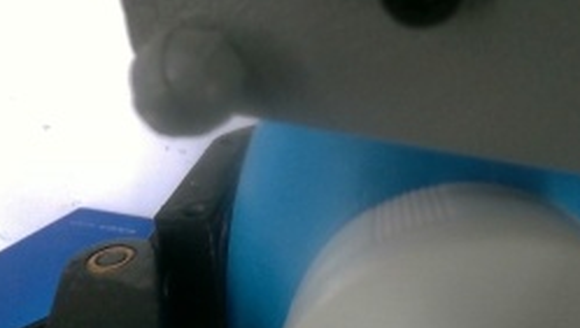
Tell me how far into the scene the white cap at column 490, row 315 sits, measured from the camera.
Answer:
Roughly 0.051m from the viewpoint.
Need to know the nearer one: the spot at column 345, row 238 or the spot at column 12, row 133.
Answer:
The spot at column 345, row 238.
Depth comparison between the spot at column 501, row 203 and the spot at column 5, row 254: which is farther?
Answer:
the spot at column 5, row 254
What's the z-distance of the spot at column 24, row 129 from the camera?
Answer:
Roughly 0.393m.
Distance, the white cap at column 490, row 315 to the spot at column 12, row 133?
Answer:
roughly 0.411m
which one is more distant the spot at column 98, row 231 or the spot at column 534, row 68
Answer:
I think the spot at column 98, row 231.
